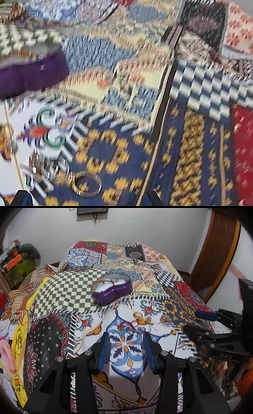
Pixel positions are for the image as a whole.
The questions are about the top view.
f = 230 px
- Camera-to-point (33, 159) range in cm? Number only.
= 15.9
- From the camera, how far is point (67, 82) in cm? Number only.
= 23.5
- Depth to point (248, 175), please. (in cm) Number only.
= 20.4
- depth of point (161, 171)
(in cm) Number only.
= 17.6
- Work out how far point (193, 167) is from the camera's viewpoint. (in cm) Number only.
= 19.5
